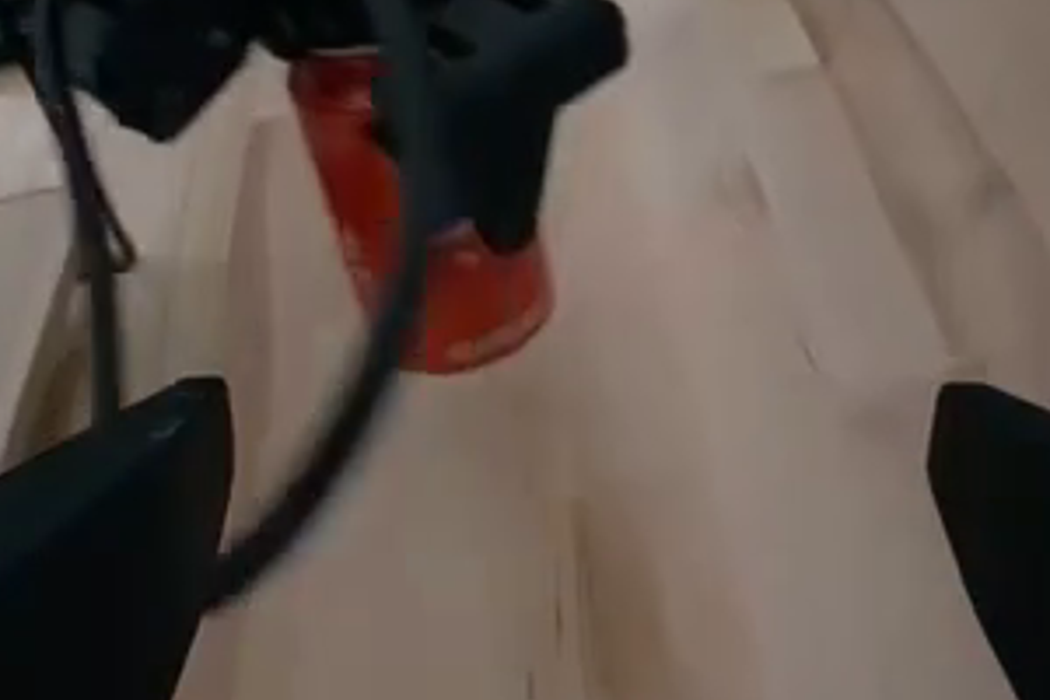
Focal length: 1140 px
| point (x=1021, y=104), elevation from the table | 0.000 metres |
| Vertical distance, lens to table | 0.314 metres |
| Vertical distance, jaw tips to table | 0.226 metres |
